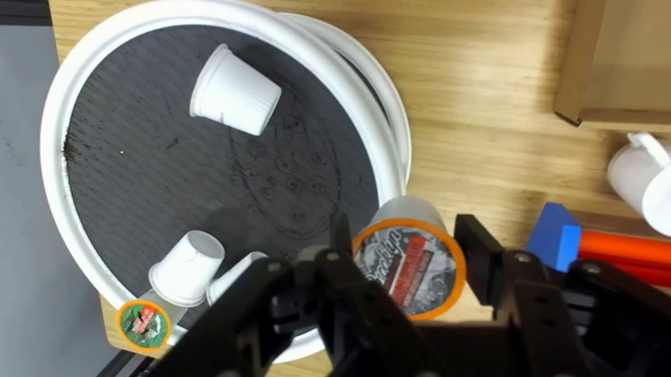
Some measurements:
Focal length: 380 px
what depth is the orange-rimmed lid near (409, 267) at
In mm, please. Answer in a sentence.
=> It's roughly 161 mm from the lens.
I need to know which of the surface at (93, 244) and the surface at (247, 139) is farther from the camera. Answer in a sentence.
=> The surface at (93, 244) is further.
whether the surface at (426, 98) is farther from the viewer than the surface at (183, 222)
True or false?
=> true
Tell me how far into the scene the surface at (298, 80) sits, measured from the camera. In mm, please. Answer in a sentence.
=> It's 259 mm away.
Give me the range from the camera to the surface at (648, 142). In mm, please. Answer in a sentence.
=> I'd estimate 313 mm.
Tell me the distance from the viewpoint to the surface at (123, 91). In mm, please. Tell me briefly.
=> 290 mm, roughly.
